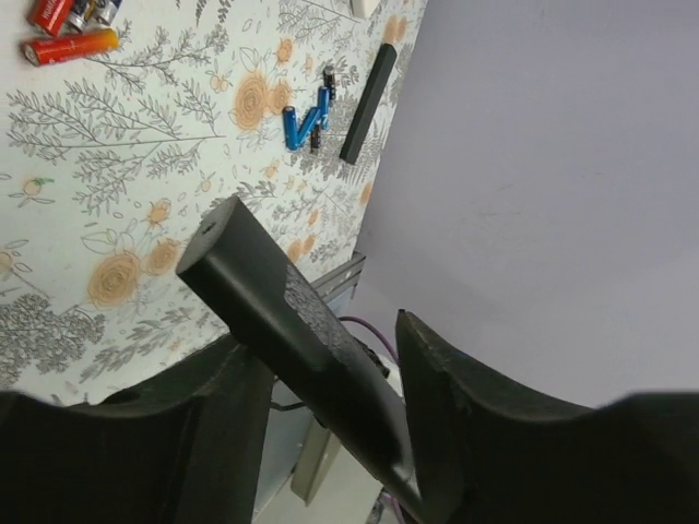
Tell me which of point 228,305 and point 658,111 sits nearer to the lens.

point 228,305

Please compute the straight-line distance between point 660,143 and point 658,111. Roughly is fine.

approximately 4 centimeters

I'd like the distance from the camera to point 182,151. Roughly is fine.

approximately 30 centimeters

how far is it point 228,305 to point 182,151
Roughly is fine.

approximately 23 centimeters

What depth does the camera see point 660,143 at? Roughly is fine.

approximately 58 centimeters

